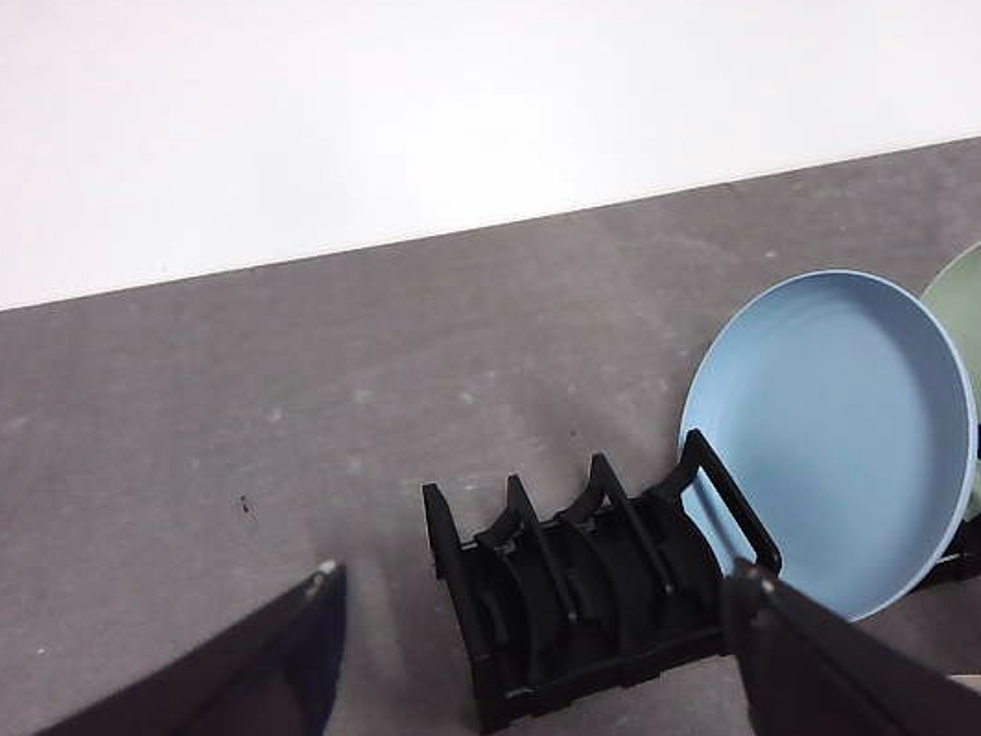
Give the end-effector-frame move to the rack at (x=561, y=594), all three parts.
1.2 cm to the right, 16.9 cm down and 26.6 cm forward from the fingertips.

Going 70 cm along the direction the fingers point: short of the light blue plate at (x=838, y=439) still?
no

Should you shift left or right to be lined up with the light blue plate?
Right, judging by the image.

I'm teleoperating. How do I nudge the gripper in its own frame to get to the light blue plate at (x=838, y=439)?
In the gripper frame, the offset from the fingertips to the light blue plate at (x=838, y=439) is 17.6 cm to the right, 11.1 cm down and 34.1 cm forward.

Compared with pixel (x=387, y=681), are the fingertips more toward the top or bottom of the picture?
The fingertips are closer to the top edge than pixel (x=387, y=681).

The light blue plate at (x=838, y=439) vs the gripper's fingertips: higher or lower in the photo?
The light blue plate at (x=838, y=439) is higher in the photo.

